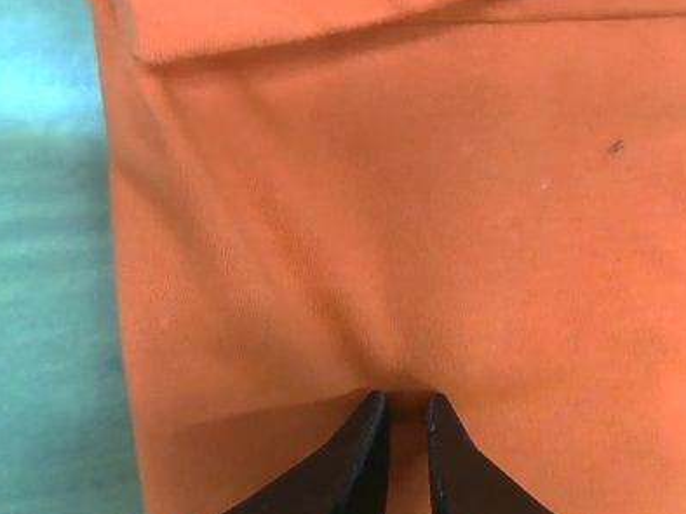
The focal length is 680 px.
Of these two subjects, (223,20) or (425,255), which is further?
(425,255)

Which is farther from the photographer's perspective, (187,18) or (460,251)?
(460,251)

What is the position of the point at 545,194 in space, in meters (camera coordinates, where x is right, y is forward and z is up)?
(0.046, 0.150, 0.014)

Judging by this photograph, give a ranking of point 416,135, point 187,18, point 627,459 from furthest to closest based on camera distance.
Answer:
1. point 627,459
2. point 416,135
3. point 187,18

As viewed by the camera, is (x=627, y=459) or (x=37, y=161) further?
(x=627, y=459)

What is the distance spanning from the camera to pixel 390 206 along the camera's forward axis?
0.142 m

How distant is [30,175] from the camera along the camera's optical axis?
132mm

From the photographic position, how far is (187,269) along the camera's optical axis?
12.9cm

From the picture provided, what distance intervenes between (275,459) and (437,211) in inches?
2.42

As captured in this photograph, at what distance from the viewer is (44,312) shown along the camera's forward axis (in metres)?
0.135

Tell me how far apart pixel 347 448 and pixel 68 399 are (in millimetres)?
62

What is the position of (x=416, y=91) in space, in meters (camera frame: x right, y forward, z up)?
(0.015, 0.141, 0.033)

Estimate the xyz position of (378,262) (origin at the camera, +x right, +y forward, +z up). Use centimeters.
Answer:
(0.8, 14.2, -0.1)

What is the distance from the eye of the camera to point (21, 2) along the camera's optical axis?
0.423 ft

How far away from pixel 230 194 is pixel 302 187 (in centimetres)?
1.4

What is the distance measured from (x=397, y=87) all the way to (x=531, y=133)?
3.2 cm

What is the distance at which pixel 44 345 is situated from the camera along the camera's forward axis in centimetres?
13.6

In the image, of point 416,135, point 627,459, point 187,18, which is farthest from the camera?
point 627,459

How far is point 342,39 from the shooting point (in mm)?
135

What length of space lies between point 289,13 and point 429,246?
0.052 meters

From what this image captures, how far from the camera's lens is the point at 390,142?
0.141m

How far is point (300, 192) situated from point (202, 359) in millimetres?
37

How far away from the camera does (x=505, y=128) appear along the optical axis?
0.480 ft
